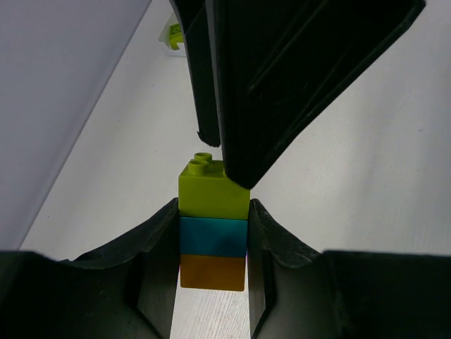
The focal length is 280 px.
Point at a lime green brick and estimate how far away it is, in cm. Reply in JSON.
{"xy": [208, 194], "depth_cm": 12.1}
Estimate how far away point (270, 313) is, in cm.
6.8
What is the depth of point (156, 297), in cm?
8.9
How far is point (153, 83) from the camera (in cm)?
55.8
